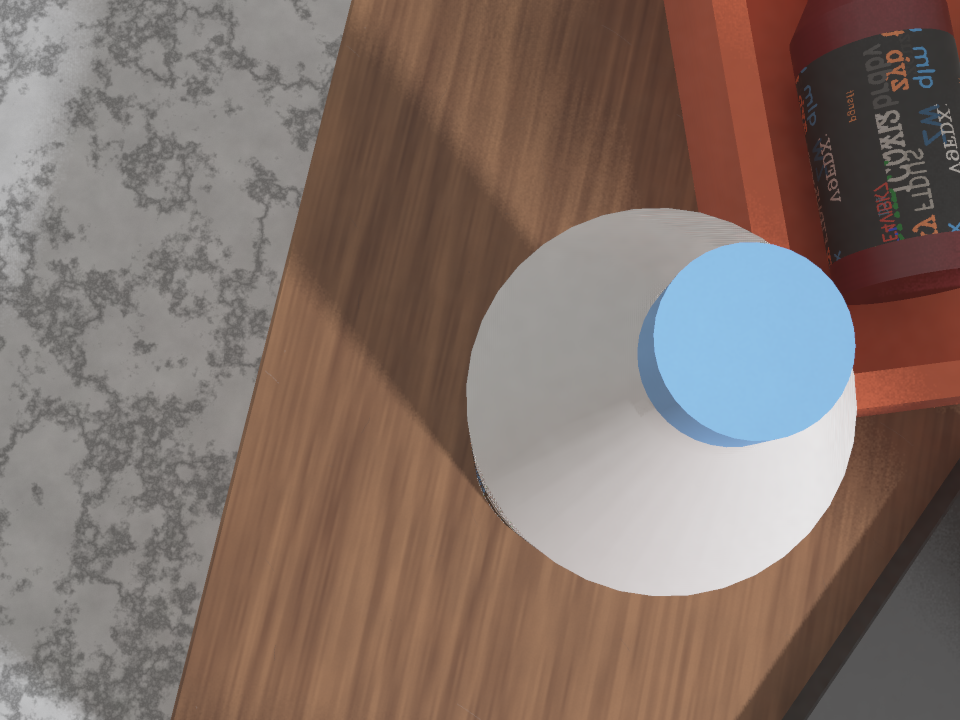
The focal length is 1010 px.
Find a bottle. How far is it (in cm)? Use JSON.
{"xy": [663, 401], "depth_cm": 15.7}
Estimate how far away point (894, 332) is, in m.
0.463
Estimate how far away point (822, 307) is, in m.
0.152
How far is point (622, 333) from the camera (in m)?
0.179
